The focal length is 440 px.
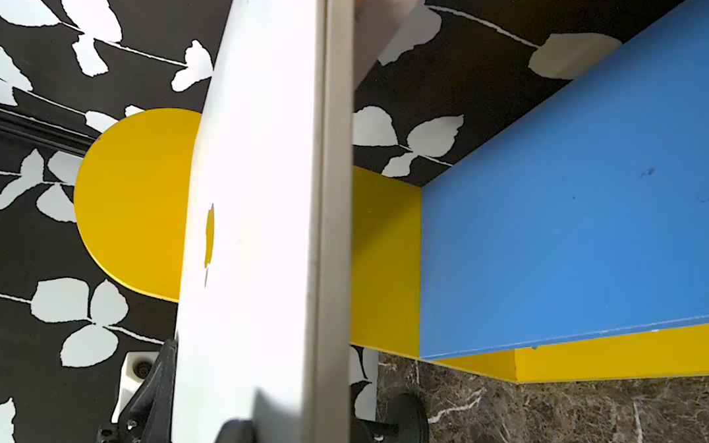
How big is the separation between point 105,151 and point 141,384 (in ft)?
0.753

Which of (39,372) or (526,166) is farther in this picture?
(39,372)

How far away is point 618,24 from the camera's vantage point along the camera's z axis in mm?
490

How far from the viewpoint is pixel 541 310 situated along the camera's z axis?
39.2 centimetres

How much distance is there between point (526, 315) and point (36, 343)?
27.97 inches

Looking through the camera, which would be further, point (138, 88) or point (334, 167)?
point (138, 88)

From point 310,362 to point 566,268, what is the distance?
351mm

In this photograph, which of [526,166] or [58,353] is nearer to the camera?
[526,166]

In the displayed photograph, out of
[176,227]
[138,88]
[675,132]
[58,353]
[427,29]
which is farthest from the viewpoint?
[58,353]

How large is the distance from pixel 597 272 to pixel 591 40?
0.912ft

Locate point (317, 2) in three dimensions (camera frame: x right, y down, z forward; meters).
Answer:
(-0.007, -0.039, 0.081)

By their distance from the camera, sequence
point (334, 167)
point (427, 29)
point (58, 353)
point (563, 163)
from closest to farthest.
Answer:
point (334, 167), point (563, 163), point (427, 29), point (58, 353)

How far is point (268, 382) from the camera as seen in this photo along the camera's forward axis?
86 millimetres

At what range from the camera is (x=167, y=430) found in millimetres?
295

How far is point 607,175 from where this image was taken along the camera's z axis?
364 millimetres

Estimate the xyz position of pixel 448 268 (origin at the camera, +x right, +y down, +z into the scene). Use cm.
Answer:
(9.7, 4.5, 51.2)

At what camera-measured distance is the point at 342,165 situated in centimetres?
7.7

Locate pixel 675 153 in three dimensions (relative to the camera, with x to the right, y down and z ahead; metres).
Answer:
(0.205, -0.044, 0.324)

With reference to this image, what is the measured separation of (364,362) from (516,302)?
0.539 meters

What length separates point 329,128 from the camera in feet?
0.251

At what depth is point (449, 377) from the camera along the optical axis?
27.52 inches

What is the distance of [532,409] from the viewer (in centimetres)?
55.8

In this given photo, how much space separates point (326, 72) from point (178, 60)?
1.879ft
